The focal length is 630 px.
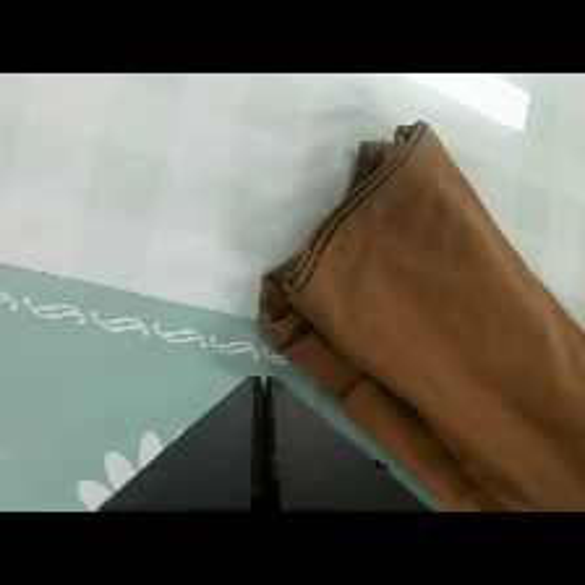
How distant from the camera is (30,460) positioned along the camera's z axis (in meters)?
0.311

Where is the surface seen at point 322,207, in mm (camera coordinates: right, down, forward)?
(32, -61, 405)

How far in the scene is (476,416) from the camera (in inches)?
16.43

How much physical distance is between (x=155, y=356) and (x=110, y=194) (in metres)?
0.092

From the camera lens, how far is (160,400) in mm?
345

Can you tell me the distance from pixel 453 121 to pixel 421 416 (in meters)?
0.219

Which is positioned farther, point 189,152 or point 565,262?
point 565,262

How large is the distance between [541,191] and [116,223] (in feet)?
1.128

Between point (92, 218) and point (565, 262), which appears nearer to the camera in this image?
point (92, 218)

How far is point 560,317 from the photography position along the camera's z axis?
462 mm

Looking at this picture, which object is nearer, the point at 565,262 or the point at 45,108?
the point at 45,108

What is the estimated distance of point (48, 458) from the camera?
315 millimetres

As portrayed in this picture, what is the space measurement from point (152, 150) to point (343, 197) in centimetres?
12.7

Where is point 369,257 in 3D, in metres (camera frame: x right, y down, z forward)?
(0.061, -0.028, 0.393)

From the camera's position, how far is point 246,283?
0.375 metres

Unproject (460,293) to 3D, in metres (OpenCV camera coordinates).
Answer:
(0.123, -0.006, 0.412)

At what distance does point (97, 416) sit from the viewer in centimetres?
32.8

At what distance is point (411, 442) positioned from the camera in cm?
41.5

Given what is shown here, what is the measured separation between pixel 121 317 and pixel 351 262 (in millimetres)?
142

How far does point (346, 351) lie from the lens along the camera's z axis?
1.255ft

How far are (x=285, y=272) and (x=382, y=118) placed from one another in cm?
13.9
